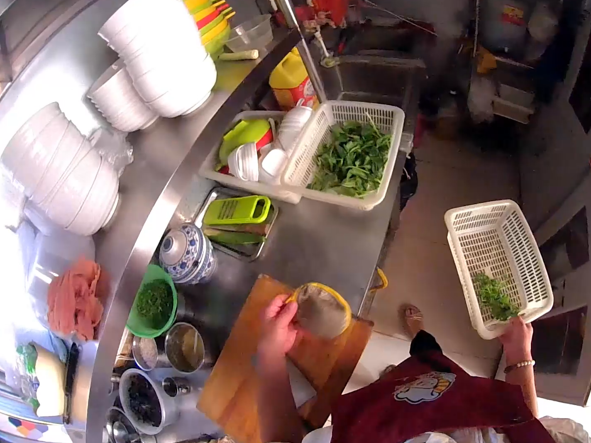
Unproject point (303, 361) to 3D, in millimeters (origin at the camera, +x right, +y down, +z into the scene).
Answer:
(13, 351, 571)

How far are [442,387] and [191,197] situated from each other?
0.902 meters

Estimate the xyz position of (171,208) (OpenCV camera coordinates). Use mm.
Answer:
(-206, -20, 387)

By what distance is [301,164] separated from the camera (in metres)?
0.695

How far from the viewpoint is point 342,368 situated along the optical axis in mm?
494

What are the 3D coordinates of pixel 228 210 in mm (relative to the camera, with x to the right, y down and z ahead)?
(-227, -35, 847)

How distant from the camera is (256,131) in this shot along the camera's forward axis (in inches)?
32.20

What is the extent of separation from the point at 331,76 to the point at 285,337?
1275 mm

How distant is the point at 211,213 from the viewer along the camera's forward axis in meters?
0.883

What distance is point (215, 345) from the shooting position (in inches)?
27.74

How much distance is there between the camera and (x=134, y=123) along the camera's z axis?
1.613ft

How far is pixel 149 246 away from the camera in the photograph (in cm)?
35.3

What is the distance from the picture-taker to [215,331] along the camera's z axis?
2.364 feet

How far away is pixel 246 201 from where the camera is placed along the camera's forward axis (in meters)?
0.824
